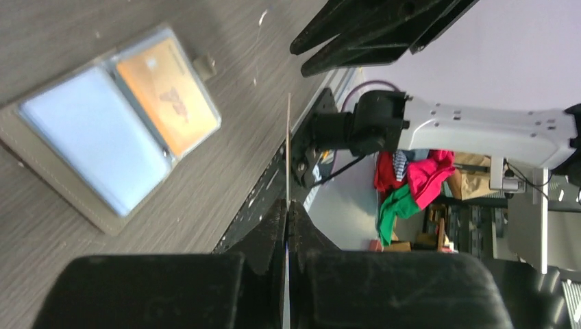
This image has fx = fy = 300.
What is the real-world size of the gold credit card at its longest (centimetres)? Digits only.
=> 8.5
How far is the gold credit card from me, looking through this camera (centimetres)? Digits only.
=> 23.7
